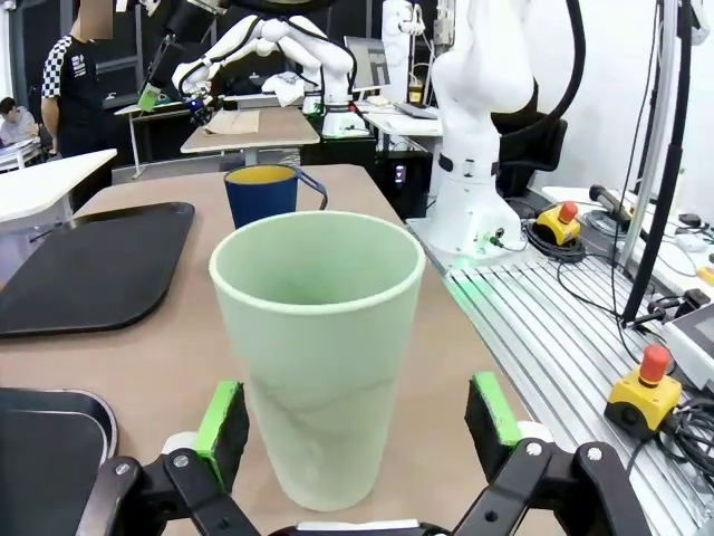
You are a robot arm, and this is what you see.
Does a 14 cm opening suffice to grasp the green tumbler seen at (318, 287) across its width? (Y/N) Y.
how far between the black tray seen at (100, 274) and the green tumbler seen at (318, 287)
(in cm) About 38.1 cm apart.
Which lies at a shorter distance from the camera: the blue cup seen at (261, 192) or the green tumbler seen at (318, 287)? The green tumbler, it seems.
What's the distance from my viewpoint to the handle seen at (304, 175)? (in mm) Roughly 416 mm from the viewpoint.
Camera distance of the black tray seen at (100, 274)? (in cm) Close to 44.1 cm.
